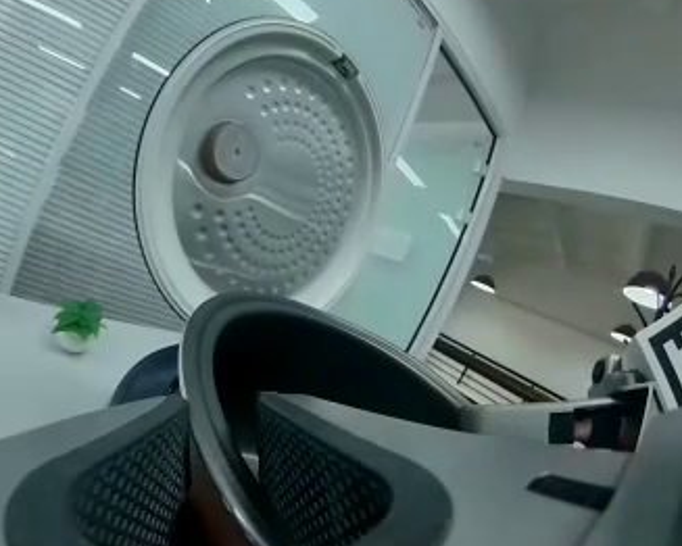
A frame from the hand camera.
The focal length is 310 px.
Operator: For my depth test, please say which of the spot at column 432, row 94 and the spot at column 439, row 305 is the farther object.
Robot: spot at column 439, row 305
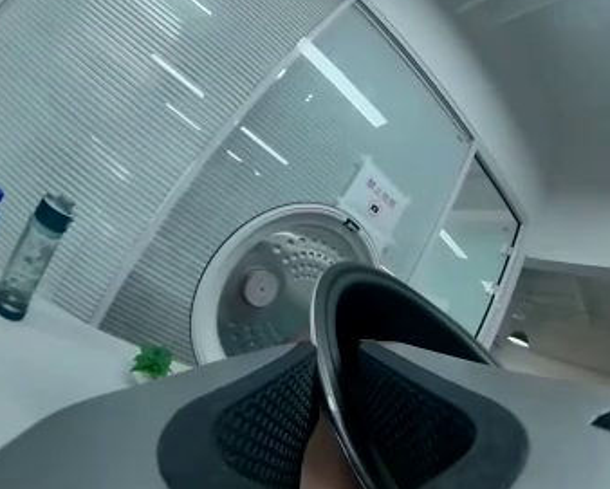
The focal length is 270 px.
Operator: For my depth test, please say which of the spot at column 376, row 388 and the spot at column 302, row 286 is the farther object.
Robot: spot at column 302, row 286
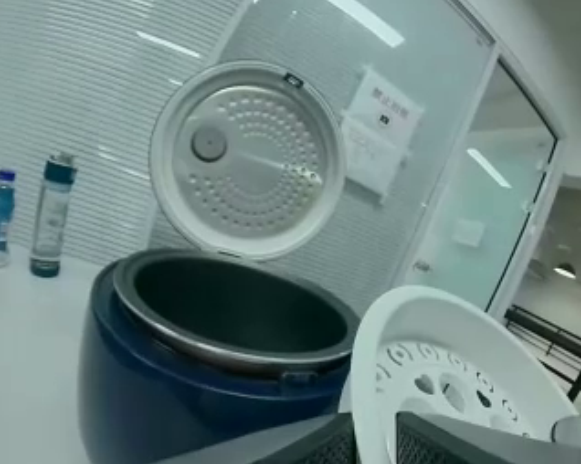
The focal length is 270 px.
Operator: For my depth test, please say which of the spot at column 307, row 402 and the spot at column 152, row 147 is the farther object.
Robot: spot at column 152, row 147
